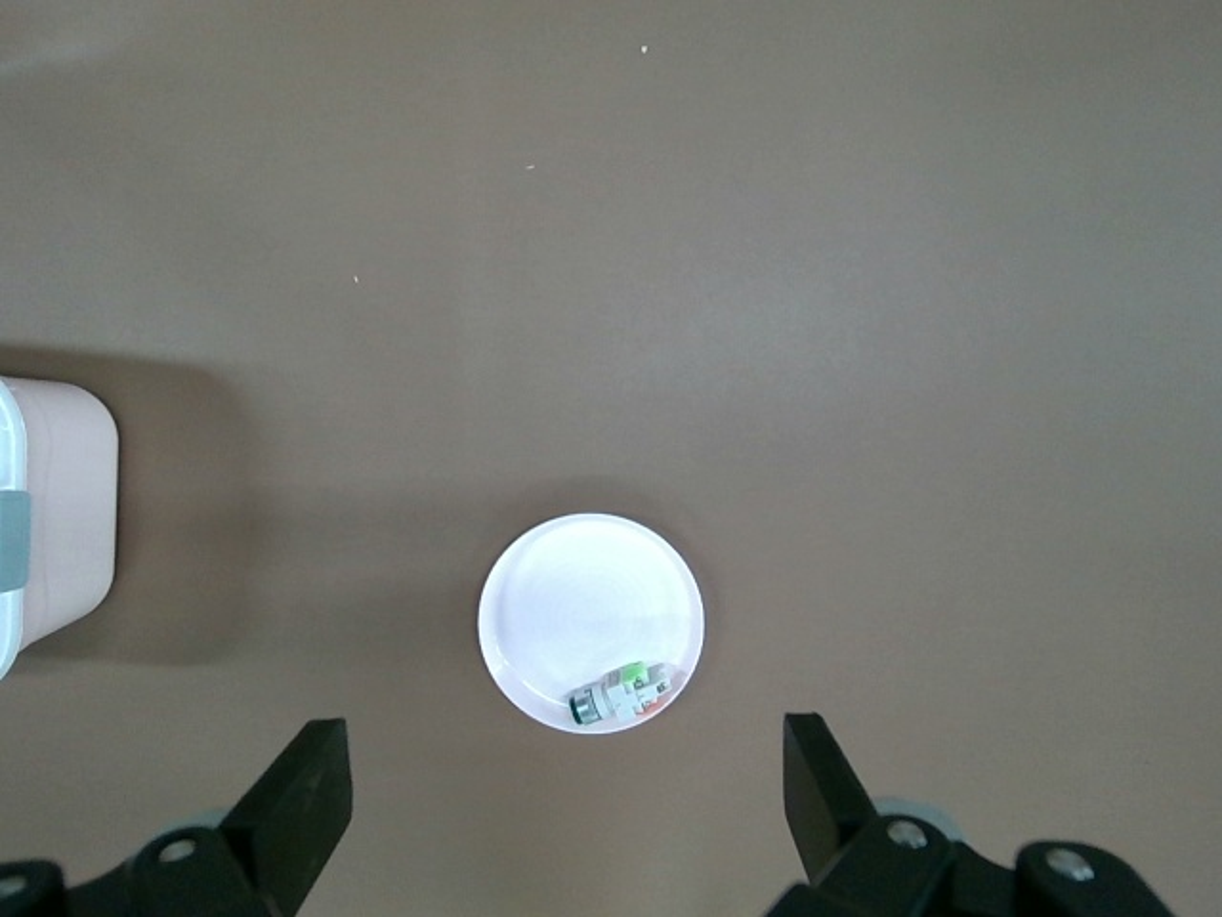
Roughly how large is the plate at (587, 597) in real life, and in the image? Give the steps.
Real span ≈ 18.4 cm
Opposite edges: (480, 623), (703, 623)
Span in pixels = 703 - 480 = 223 px
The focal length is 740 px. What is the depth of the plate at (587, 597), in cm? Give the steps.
Distance = focal length × real span / span in pixels = 740 × 18.4 / 223 = 61.1 cm
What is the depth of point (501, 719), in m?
0.630
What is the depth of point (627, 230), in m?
0.594
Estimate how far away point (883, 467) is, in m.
0.608
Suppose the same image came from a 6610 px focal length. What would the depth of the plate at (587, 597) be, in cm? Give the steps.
Distance = focal length × real span / span in pixels = 6610 × 18.4 / 223 = 545.4 cm
